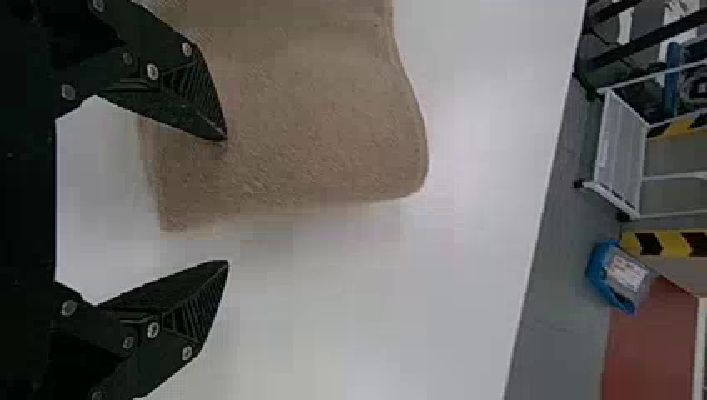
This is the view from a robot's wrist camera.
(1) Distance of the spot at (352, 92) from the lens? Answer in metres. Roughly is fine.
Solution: 0.23 m
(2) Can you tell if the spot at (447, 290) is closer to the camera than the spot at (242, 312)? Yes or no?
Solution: No
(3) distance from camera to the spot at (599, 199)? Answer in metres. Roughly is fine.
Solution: 1.82 m
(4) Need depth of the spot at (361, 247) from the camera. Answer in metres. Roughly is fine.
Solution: 0.28 m
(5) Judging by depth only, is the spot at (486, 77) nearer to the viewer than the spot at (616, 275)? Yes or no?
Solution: Yes
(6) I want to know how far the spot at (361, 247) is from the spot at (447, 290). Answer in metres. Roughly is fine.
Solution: 0.09 m
